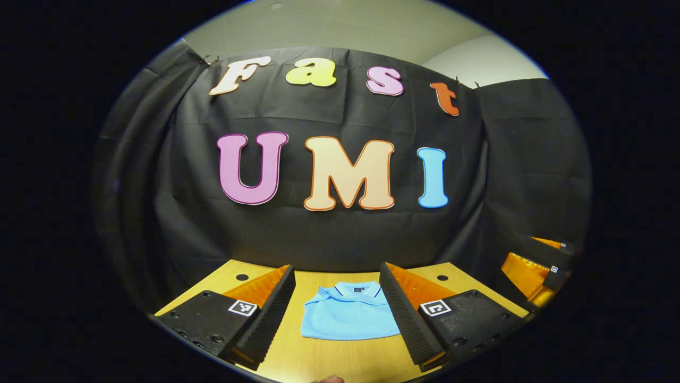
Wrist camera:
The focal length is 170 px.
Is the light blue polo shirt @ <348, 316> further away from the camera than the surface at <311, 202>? no
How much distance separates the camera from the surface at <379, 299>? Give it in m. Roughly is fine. about 0.45 m
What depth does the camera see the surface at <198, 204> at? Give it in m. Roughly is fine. about 0.56 m
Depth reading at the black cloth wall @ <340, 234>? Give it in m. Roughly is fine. about 0.63 m
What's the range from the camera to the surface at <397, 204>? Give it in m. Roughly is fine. about 0.63 m
